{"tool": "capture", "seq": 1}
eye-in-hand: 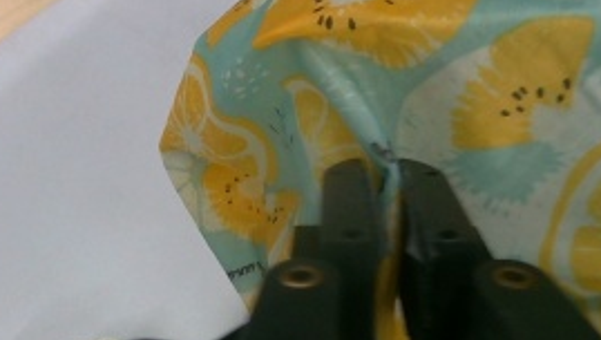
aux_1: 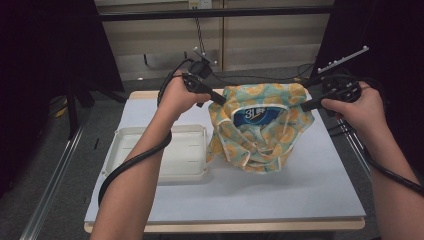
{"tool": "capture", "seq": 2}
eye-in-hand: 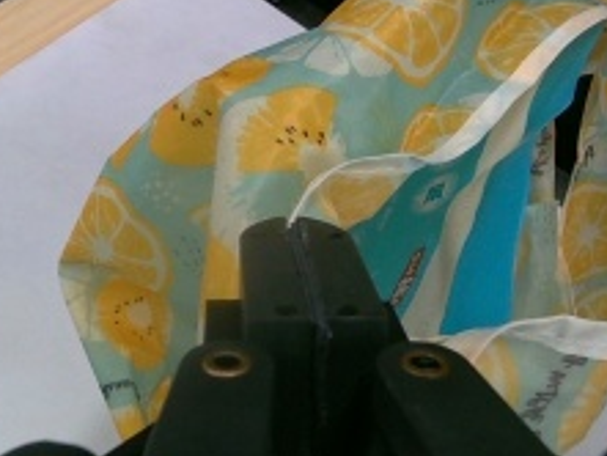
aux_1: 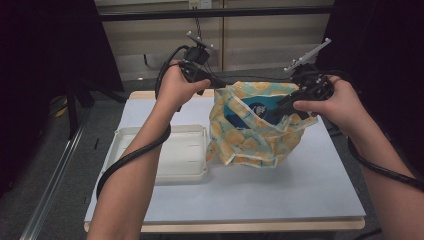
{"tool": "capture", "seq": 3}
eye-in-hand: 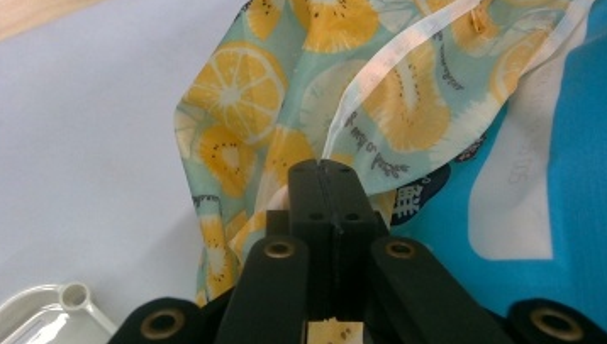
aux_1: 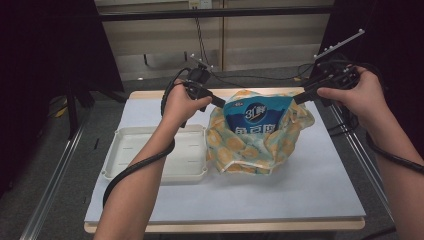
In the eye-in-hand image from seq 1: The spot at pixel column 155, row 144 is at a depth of 34.1 centimetres.
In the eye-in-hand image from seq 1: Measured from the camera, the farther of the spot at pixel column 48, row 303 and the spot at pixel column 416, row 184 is the spot at pixel column 48, row 303.
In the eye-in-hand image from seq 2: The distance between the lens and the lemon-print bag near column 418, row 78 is 17.8 centimetres.
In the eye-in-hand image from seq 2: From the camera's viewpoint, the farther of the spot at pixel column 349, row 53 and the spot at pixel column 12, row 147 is the spot at pixel column 12, row 147.
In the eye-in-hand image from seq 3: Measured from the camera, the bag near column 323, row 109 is 12.6 centimetres away.
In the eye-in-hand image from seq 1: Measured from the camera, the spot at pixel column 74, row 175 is 32.2 centimetres away.
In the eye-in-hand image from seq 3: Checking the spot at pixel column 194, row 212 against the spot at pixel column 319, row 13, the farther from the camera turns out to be the spot at pixel column 194, row 212.
